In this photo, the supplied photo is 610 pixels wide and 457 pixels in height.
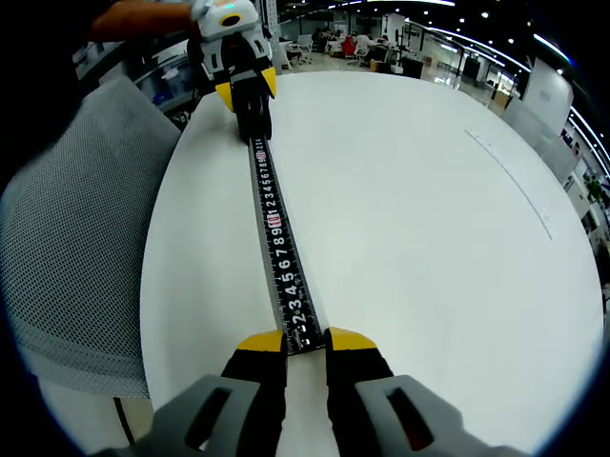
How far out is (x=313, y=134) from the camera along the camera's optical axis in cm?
25.5

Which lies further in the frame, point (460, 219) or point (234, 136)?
point (234, 136)

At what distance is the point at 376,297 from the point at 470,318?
9.4 cm

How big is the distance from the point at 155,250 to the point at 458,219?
12.76 inches

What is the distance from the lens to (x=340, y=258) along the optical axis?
157 millimetres

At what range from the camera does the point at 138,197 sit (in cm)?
20.4

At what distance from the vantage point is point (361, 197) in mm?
190

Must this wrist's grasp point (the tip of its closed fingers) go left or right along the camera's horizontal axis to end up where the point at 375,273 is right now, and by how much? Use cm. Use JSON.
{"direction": "right", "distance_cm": 4.8}

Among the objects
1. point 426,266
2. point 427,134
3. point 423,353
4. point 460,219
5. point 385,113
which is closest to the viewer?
point 423,353

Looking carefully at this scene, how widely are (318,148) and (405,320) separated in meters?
0.213

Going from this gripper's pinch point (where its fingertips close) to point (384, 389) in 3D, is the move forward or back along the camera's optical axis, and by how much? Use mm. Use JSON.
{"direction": "back", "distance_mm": 74}

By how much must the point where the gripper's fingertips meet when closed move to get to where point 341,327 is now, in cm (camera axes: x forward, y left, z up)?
(0.3, -1.9, -0.3)

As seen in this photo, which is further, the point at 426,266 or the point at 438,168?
the point at 438,168

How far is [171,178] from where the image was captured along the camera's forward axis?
227 mm

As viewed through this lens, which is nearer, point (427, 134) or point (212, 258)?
point (212, 258)

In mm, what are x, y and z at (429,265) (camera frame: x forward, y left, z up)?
(149, -104, -25)

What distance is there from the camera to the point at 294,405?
0.100m

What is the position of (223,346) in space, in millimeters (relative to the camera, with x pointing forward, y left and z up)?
(122, 62, -81)

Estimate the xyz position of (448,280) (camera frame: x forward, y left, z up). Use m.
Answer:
(0.141, -0.122, -0.039)

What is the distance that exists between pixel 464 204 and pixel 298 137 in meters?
0.231

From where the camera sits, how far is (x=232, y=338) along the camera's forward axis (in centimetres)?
12.6

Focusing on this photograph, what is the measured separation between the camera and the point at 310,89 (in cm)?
38.1

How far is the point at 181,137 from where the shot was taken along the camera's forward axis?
0.297 m

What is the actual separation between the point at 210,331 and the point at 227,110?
40.8cm

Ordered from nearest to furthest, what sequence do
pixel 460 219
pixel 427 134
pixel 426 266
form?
1. pixel 426 266
2. pixel 460 219
3. pixel 427 134

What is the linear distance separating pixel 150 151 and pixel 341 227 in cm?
33.1

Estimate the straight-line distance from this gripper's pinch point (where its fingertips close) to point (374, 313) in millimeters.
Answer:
45
